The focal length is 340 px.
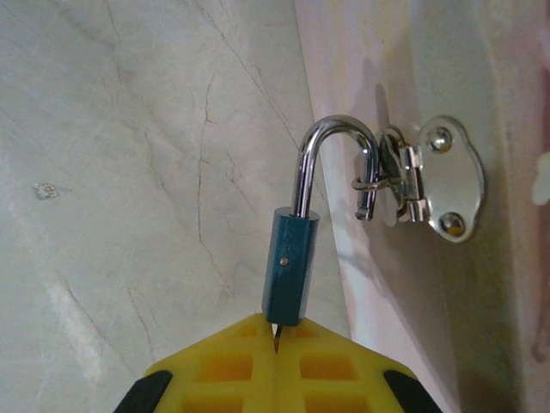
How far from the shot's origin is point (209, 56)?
4.81 inches

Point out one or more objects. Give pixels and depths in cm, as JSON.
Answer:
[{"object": "padlock", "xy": [290, 267], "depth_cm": 7.7}]

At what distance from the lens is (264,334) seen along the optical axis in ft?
0.26

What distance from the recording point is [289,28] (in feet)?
0.42

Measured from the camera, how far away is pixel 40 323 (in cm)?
12.0

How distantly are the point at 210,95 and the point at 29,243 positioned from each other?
0.08 metres

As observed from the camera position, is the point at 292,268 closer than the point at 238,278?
Yes

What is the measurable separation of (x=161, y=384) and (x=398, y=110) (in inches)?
2.87

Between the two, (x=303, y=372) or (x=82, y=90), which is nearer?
(x=303, y=372)

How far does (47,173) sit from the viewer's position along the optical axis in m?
0.12

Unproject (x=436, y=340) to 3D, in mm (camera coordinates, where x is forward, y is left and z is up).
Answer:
(75, -37, -30)

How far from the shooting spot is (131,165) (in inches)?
4.74

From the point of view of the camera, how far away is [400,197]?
73 millimetres

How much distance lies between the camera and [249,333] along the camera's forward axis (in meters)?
0.08

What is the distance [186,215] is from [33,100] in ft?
0.21

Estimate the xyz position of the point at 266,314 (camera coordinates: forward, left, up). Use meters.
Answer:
(0.079, 0.001, -0.025)

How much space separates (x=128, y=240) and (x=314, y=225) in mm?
77
